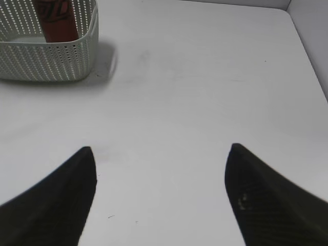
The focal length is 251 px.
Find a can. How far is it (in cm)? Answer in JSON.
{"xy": [58, 21], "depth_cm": 37.7}
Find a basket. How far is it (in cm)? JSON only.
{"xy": [57, 57], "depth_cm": 37.0}
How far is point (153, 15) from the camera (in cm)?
57.7
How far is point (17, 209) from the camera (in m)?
0.07
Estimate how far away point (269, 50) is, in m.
0.50
